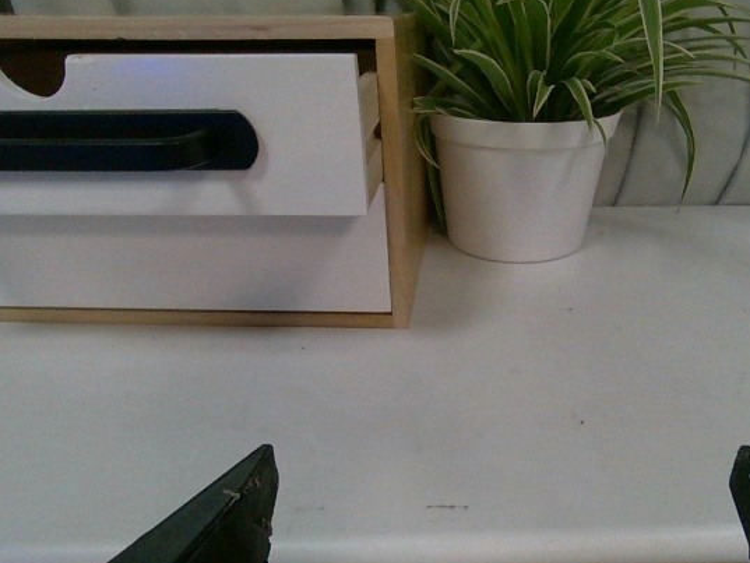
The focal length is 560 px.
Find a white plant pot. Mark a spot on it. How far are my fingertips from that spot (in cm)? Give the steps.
Where the fingertips would meet: at (491, 458), depth ~ 10.0 cm
White plant pot: at (520, 180), depth ~ 48.4 cm
Forward = object depth - fingertip depth = 48.4 - 10.0 = 38.4 cm
Right of the fingertips ~ 5.6 cm
Down from the fingertips ~ -15.5 cm
Total distance = sqrt(forward**2 + right**2 + down**2) = sqrt(38.4**2 + 5.6**2 + (-15.5)**2) = 41.8 cm
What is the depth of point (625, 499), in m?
0.287
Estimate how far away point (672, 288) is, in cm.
49.4
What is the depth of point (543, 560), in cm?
26.4
